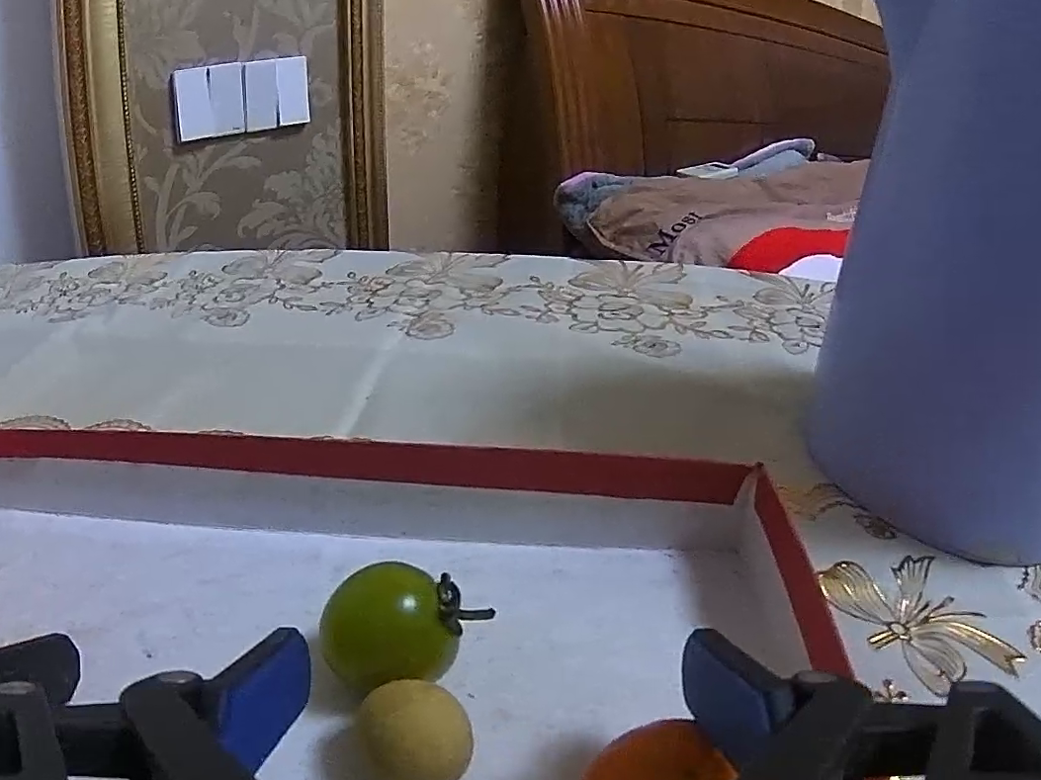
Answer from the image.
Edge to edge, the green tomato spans 3.4 cm.
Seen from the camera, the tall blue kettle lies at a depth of 21.3 cm.
